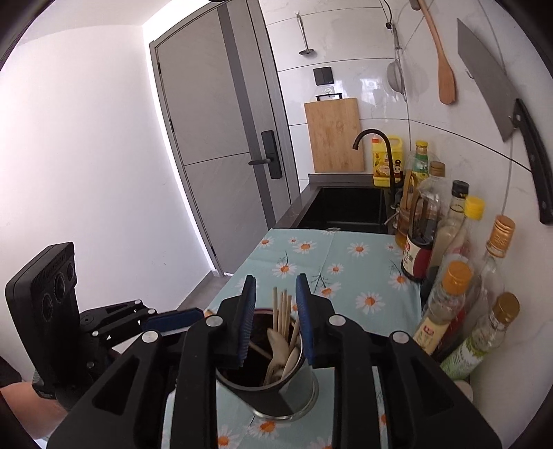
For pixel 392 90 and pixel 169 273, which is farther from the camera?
pixel 169 273

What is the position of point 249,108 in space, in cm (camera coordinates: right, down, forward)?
(-13.9, -67.1, 104.2)

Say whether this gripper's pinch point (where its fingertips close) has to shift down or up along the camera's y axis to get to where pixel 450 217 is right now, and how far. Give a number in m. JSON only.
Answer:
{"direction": "up", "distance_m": 0.056}

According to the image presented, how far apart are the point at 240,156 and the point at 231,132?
165 millimetres

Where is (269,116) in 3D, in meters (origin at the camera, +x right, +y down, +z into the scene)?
(-0.023, -0.604, 1.023)

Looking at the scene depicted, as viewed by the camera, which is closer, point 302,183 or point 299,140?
point 299,140

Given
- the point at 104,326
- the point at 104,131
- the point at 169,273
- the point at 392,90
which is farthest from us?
the point at 169,273

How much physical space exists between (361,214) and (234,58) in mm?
1102

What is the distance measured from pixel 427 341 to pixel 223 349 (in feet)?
0.929

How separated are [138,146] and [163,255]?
0.843 m

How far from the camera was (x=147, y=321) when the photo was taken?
0.151 meters

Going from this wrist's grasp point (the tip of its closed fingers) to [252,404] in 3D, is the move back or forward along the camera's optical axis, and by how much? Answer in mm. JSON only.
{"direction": "forward", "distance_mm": 60}

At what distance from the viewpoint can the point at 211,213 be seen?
1.588 meters

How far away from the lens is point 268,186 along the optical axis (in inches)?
49.82

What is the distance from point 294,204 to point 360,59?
764 millimetres

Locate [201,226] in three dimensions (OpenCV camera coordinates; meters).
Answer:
(-0.608, -0.028, 1.707)

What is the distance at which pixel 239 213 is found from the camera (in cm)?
147.6

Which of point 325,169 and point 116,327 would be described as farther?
point 325,169

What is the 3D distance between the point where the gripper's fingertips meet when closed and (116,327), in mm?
147

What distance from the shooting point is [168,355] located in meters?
0.063

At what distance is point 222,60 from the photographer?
36.01 inches

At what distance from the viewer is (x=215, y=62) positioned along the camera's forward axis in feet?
3.063

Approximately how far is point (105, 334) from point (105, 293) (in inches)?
53.83

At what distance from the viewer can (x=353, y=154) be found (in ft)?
3.024

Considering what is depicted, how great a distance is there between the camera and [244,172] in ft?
4.200

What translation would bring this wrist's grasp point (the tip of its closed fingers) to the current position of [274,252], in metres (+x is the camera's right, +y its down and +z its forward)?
(0.000, 0.032, 0.482)

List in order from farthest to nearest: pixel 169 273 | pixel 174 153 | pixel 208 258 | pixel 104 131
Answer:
pixel 208 258, pixel 169 273, pixel 174 153, pixel 104 131
